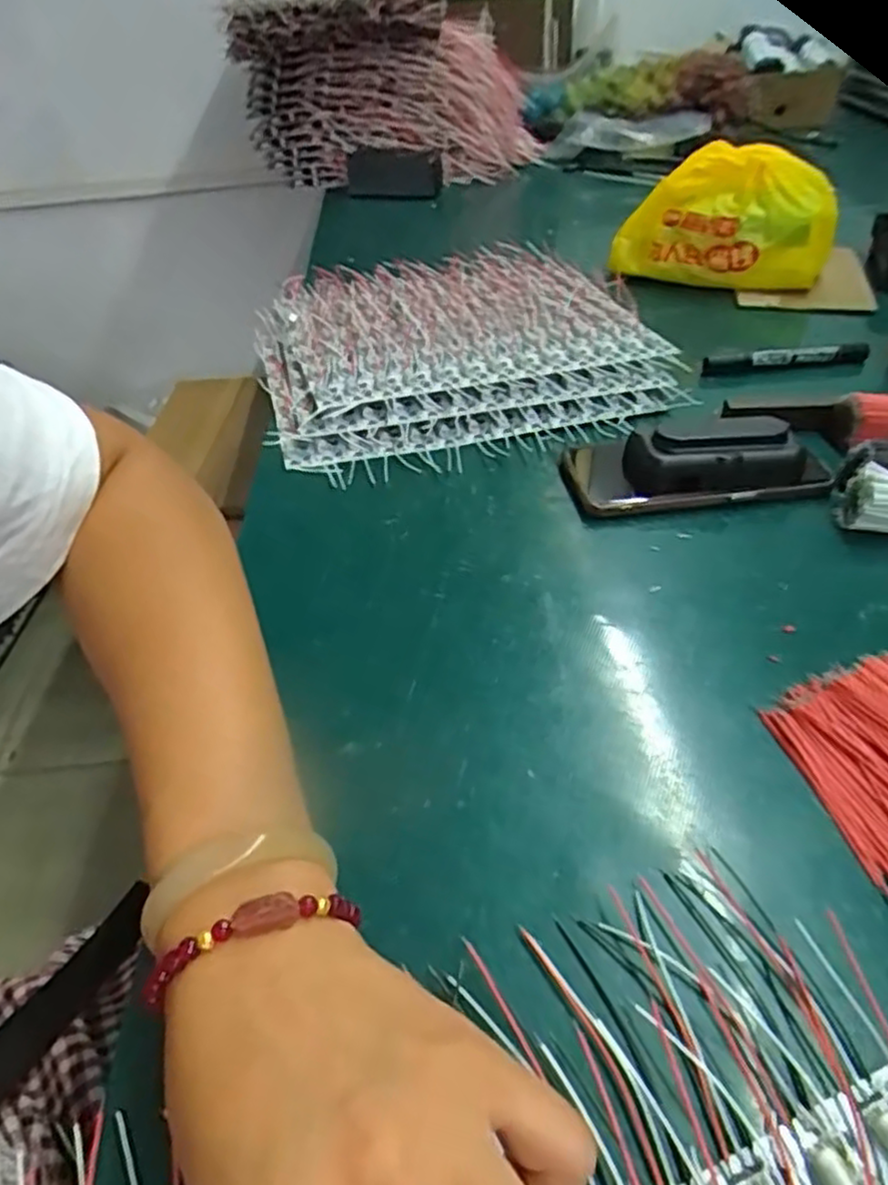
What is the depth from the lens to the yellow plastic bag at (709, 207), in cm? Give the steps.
Edge pixels: (615, 233), (836, 233)
Real size parallel to the image plane ≈ 21.5 cm
Size in the image = 836 − 615 = 221 px
Focal length ≈ 710 px
Depth = focal length × real size ÷ size in the image = 710 × 21.5 ÷ 221 = 69.1 cm
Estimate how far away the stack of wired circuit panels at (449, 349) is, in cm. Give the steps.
Edge pixels: (276, 443), (690, 368)
Real size parallel to the image plane ≈ 37.2 cm
Size in the image = √((690 − 276)² + (443 − 368)²) = 421 px
Depth = focal length × real size ÷ size in the image = 710 × 37.2 ÷ 421 = 62.7 cm
